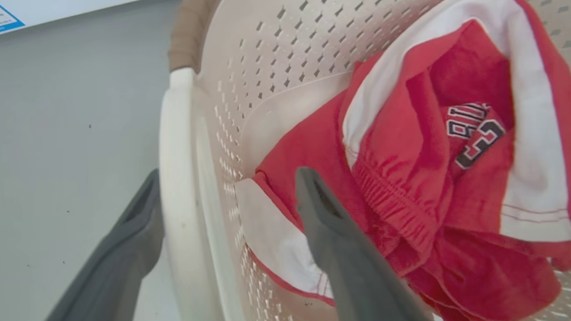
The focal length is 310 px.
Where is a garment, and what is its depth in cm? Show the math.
Position in the image: (446, 150)
Edges: (352, 76), (529, 314)
Span in the image = sqrt((529 - 352)^2 + (314 - 76)^2) = 297 px
True span ≈ 17.7 cm
Depth = focal length * true span / span in the image = 310 * 17.7 / 297 = 18.5 cm
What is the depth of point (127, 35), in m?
0.269
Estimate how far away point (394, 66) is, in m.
0.182
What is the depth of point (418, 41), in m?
0.180
